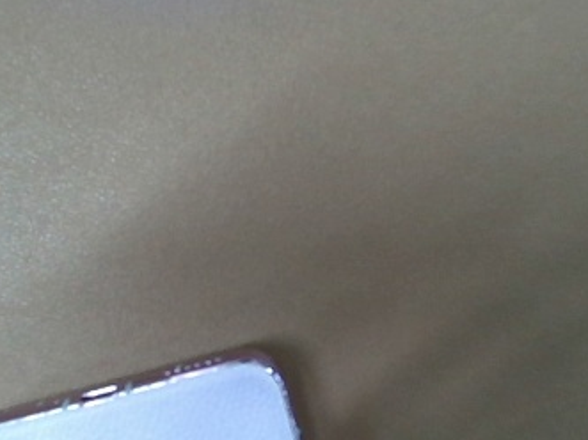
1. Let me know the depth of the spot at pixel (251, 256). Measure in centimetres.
The spot at pixel (251, 256) sits about 15.3 cm away.
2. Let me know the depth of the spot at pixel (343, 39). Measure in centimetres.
The spot at pixel (343, 39) sits about 15.6 cm away.
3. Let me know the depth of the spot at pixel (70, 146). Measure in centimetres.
The spot at pixel (70, 146) sits about 15.1 cm away.
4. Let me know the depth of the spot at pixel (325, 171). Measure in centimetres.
The spot at pixel (325, 171) sits about 15.5 cm away.
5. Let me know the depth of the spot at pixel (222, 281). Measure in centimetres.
The spot at pixel (222, 281) sits about 15.3 cm away.
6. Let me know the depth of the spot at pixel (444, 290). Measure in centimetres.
The spot at pixel (444, 290) sits about 15.7 cm away.
